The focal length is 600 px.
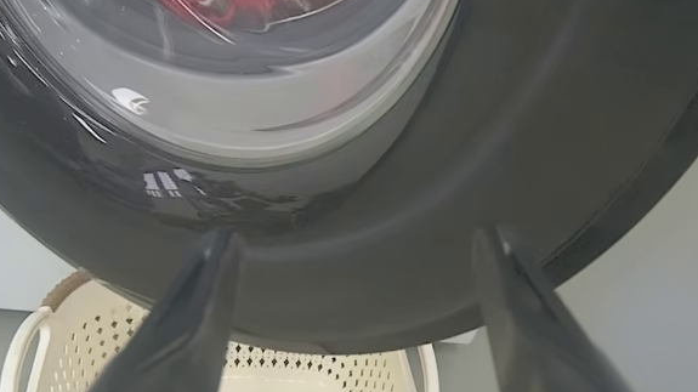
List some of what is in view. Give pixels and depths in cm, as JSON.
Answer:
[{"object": "door", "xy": [551, 29], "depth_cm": 19.5}]

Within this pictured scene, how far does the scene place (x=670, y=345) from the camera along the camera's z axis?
0.700 m

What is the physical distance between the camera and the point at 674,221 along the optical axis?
0.886 meters

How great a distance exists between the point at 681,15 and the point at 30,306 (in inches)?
22.61

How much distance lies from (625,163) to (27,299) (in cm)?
53.8

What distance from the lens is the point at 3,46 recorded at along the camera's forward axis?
1.161ft

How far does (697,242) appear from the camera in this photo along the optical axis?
860 mm

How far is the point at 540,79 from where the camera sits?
0.202 metres

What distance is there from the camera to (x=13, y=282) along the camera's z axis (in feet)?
1.753

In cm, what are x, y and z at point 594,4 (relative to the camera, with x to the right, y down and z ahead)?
(7.7, -6.0, 18.2)

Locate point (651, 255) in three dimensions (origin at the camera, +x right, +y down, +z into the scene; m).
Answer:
(0.416, 0.083, 0.820)

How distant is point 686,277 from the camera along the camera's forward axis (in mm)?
797

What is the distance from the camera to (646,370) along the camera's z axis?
666mm

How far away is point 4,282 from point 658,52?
1.806 ft
